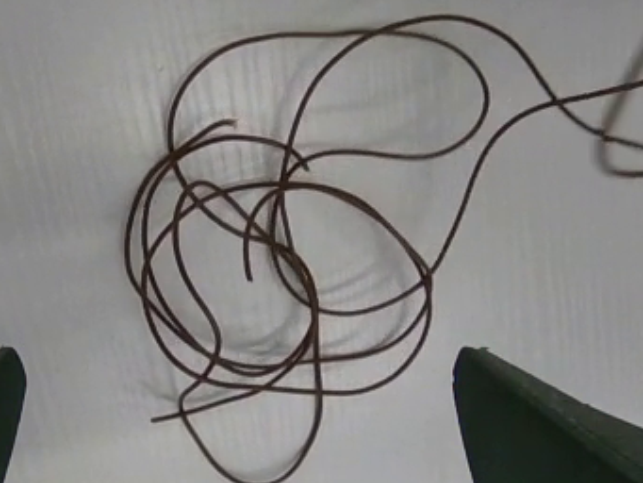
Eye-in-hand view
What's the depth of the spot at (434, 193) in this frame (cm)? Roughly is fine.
28
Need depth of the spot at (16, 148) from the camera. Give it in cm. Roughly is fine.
23
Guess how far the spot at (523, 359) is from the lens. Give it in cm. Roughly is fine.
30
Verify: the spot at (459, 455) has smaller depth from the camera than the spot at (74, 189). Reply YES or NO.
NO.
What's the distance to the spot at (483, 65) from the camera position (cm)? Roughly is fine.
28
